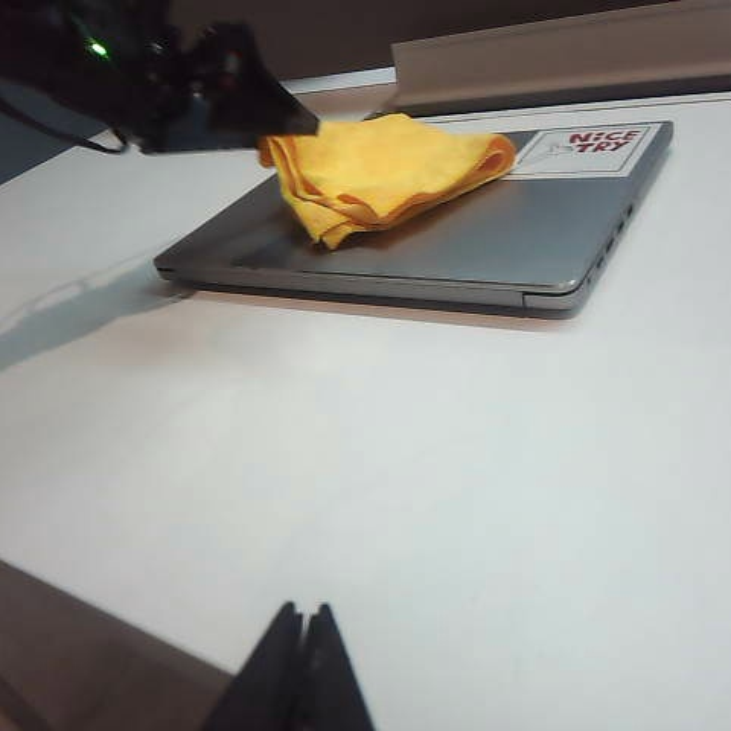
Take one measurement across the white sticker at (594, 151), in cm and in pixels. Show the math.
Physical size ~ 8.7 cm
Endpoints: (518, 156), (646, 149)
Size in pixels = sqrt((646 - 518)**2 + (156 - 149)**2) = 128 px
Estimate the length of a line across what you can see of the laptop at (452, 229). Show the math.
Physical size ~ 32.9 cm
Endpoints: (167, 250), (630, 217)
Size in pixels = sqrt((630 - 167)**2 + (250 - 217)**2) = 464 px
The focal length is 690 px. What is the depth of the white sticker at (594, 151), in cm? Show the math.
Distance = focal length * physical size / size in pixels = 690 * 8.7 / 128 = 46.9 cm
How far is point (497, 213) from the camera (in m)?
0.436
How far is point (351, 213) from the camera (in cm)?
43.9
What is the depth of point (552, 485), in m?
0.274
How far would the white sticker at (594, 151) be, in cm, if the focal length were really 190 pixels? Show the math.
Distance = focal length * physical size / size in pixels = 190 * 8.7 / 128 = 12.9 cm
